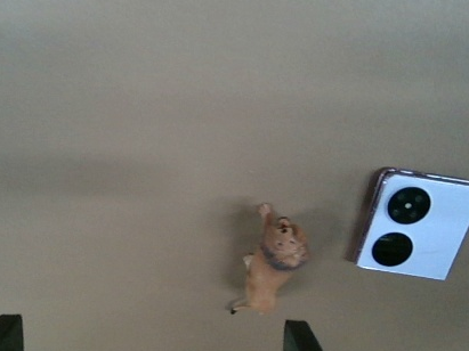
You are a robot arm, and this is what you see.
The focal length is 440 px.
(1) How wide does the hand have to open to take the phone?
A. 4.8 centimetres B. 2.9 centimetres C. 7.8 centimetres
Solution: C
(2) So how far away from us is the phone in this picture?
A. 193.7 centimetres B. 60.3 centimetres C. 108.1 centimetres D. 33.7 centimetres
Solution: D
